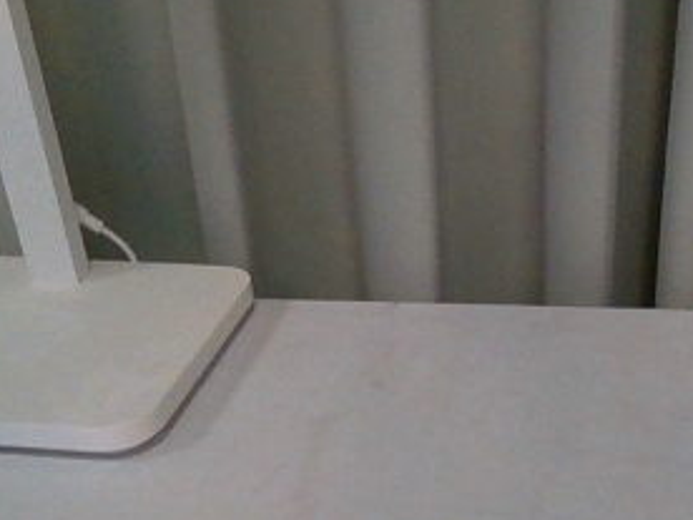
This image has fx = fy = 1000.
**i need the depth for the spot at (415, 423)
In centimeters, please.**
44.5 centimeters

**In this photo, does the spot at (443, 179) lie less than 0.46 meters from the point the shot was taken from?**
no

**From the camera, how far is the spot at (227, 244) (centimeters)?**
60.4 centimeters

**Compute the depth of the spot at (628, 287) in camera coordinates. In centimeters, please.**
58.0 centimeters

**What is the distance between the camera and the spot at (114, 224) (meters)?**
0.649 meters

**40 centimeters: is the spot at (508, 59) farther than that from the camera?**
yes

